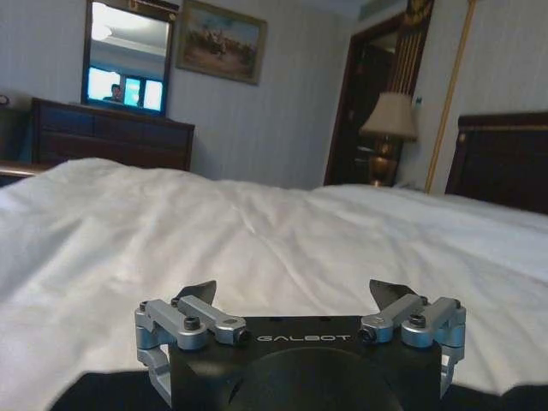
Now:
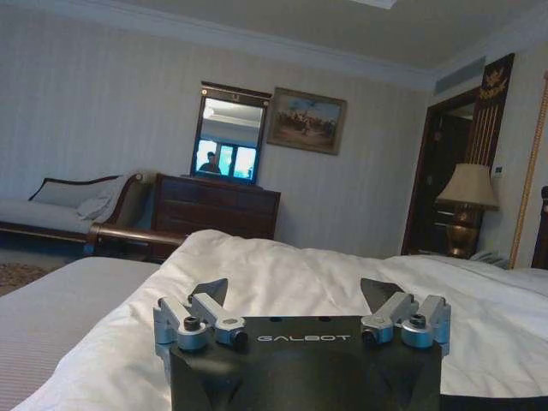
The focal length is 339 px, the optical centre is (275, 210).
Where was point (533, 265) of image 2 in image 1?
[446, 192]
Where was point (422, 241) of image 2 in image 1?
[344, 175]
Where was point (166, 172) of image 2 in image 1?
[46, 97]
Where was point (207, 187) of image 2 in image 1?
[103, 116]
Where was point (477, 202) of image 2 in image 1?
[398, 133]
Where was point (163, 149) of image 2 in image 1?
[39, 68]
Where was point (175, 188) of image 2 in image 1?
[61, 118]
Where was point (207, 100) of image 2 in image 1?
[95, 5]
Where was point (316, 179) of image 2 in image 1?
[234, 111]
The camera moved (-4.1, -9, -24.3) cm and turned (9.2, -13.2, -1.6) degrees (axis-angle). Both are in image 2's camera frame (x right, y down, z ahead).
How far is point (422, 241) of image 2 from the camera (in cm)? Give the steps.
In image 1: (344, 175)
Lens distortion: small
With the camera's turn undone = (344, 175) rotated by (-9.2, 13.2, 1.6) degrees = (431, 232)
Disparity in x = 431 - 422 = 9 px, too small to triangulate
Depth ≈ 365.8 cm
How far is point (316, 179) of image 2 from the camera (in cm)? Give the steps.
In image 1: (234, 111)
Lens distortion: small
With the camera's turn undone = (234, 111) rotated by (-9.2, 13.2, 1.6) degrees = (315, 168)
Disparity in y = 168 - 179 = -11 px
Pixels from centre = 168 - 210 = -42 px
Depth = (focal length × move down - pixels from centre × move ahead) / disparity = (339 × (-9) - (-42) × (-24.3)) / (-11) = (-3051 - 1020.6) / (-11) = -4071.6 / (-11) = 370.1 cm
